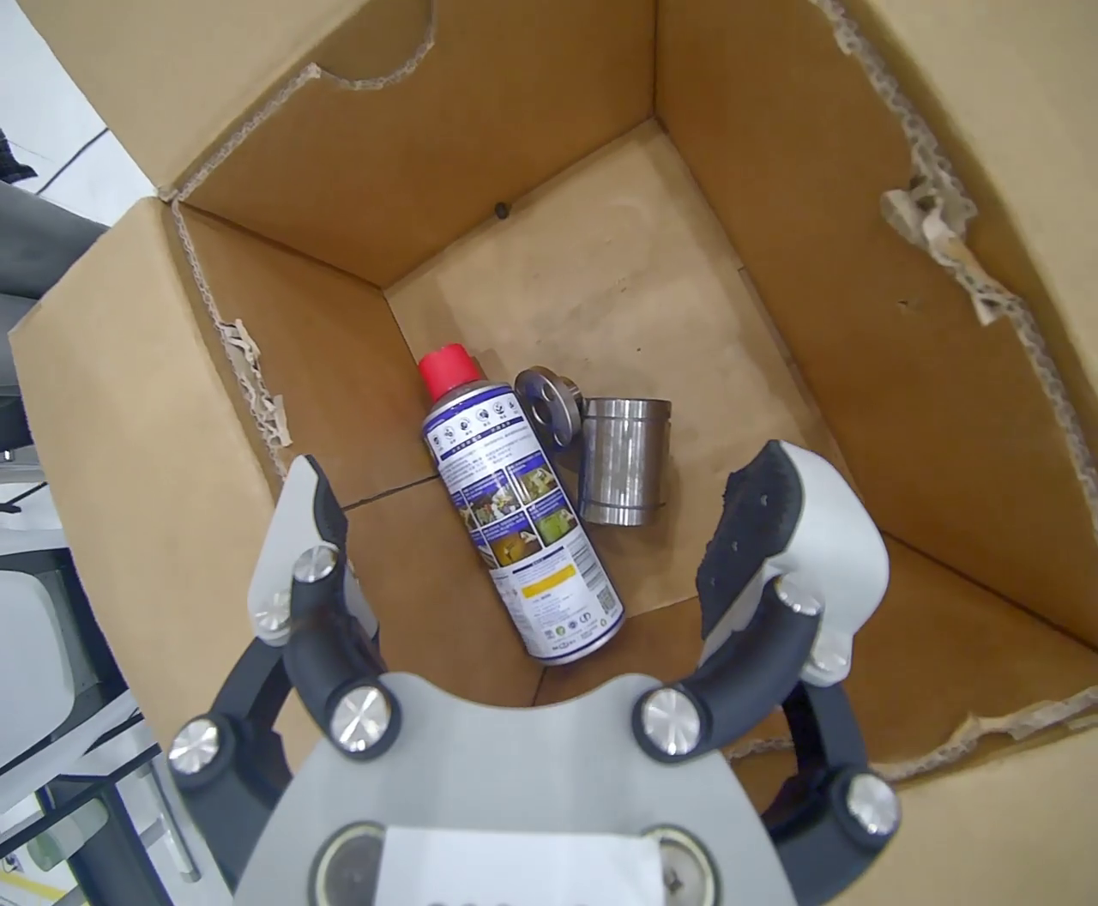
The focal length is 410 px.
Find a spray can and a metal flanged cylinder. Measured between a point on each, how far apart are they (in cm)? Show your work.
Spray can: at (515, 506), depth ~ 22.5 cm
Metal flanged cylinder: at (619, 468), depth ~ 22.5 cm
Offset in the image plane ~ 6.1 cm
Depth offset = 22.5 - 22.5 = 0.0 cm
Straight-line distance = sqrt(offset in the image plane**2 + depth offset**2) = sqrt(6.1**2 + 0.0**2) = 6.1 cm
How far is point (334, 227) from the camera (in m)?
0.219
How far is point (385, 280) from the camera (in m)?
0.289
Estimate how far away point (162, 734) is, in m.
0.166
